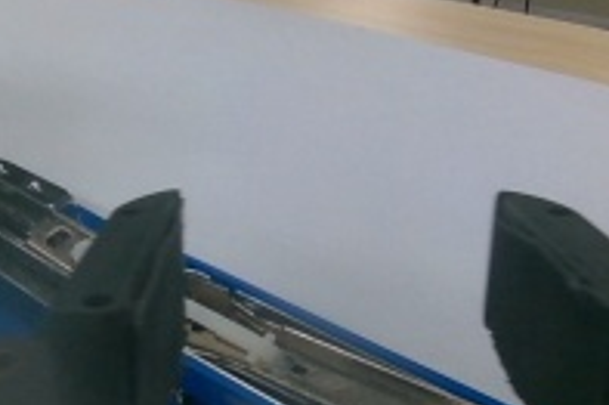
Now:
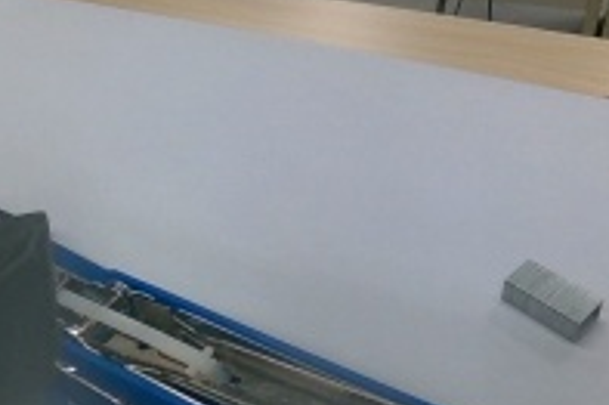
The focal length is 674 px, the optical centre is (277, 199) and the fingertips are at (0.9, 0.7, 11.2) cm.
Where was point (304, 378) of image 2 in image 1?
[376, 373]
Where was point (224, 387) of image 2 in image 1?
[287, 378]
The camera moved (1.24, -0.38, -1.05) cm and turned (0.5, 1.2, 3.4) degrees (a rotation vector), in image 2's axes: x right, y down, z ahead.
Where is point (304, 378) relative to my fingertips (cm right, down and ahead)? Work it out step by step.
Same point in image 1: (376, 373)
Lens distortion: small
Without the rotation = (376, 373) rotated by (-0.5, -1.2, -3.4) degrees = (372, 373)
Disparity in x = 372 - 304 = 68 px
Pixels from centre = 372 - 277 = 95 px
Depth = (focal length * move right - pixels from centre * move ahead) / disparity = (674 * 1.24 - 95 * (-1.05)) / 68 = (835.76 - (-99.75)) / 68 = 935.51 / 68 = 13.8 cm
Right of the camera = (x - centre x) * depth / focal length = (304 - 277) * 13.8 / 674 = 0.6 cm
Down from the camera = (y - centre y) * depth / focal length = (378 - 199) * 13.8 / 674 = 3.7 cm
From the fingertips = (right, down, depth) - fingertips = (0.6, 3.7, 13.8) - (0.9, 0.7, 11.2) = (-0.3, 3.0, 2.6) cm
Is that point where the fingertips would close? no
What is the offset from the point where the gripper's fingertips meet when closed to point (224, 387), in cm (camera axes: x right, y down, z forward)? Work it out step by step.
Same point in image 1: (287, 378)
Lens distortion: small
Without the rotation = (287, 378) rotated by (-0.5, -1.2, -3.4) degrees = (284, 384)
Disparity in x = 284 - 224 = 60 px
Pixels from centre = 284 - 277 = 7 px
Depth = (focal length * move right - pixels from centre * move ahead) / disparity = (674 * 1.24 - 7 * (-1.05)) / 60 = (835.76 - (-7.35)) / 60 = 843.11 / 60 = 14.1 cm
Right of the camera = (x - centre x) * depth / focal length = (224 - 277) * 14.1 / 674 = -1.1 cm
Down from the camera = (y - centre y) * depth / focal length = (387 - 199) * 14.1 / 674 = 3.9 cm
From the fingertips = (right, down, depth) - fingertips = (-1.1, 3.9, 14.1) - (0.9, 0.7, 11.2) = (-2.0, 3.2, 2.9) cm
Is that point where the fingertips would close? no
